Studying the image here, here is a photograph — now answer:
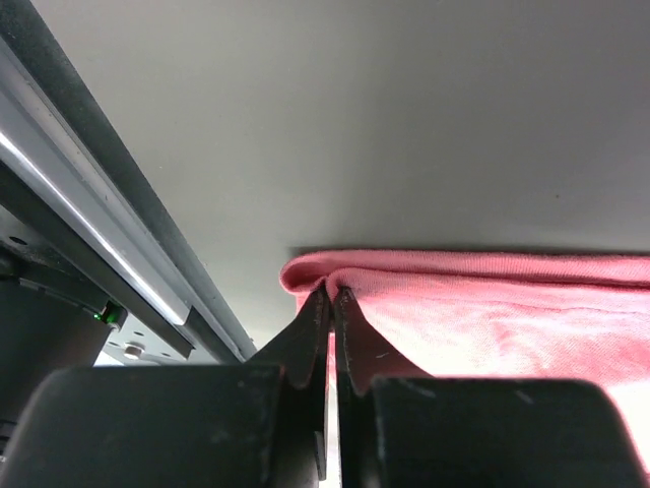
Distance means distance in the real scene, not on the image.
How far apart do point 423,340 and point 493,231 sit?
7.0 centimetres

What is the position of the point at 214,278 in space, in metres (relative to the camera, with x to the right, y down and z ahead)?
(-0.049, 0.014, 0.168)

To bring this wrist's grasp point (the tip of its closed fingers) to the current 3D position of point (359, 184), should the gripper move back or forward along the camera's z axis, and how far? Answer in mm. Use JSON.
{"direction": "back", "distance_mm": 51}

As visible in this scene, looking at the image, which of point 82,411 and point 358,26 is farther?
point 358,26

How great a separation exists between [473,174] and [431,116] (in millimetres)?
19

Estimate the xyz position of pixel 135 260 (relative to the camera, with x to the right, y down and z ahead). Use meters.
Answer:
(-0.091, 0.008, 0.185)

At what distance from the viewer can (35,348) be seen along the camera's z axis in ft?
0.530

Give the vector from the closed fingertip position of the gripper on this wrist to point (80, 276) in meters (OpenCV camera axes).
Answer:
(-0.111, -0.005, 0.025)

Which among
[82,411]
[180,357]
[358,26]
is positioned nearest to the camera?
[82,411]

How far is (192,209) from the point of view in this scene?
127mm

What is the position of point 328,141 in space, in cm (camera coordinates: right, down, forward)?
(0.0, -2.3, 8.8)

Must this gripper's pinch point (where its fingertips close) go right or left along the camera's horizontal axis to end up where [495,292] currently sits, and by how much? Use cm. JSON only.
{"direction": "right", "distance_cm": 4.8}

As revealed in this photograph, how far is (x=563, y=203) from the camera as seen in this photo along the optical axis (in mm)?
87

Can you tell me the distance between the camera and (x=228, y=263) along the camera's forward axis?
15.4 centimetres

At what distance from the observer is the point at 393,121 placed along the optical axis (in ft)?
0.257

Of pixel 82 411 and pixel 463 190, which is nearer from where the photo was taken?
pixel 82 411

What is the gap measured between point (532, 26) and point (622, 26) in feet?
0.039

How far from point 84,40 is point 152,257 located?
125 millimetres

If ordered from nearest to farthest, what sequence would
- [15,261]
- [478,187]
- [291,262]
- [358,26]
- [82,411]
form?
[82,411], [358,26], [478,187], [291,262], [15,261]

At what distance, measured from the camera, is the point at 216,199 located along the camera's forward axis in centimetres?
11.9

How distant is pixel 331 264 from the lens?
12.9 cm

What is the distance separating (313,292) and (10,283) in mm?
133

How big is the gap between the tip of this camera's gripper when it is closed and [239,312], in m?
0.068

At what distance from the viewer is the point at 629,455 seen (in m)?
0.030

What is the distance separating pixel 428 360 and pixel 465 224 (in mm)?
88

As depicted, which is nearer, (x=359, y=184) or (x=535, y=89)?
(x=535, y=89)

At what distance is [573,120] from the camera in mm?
69
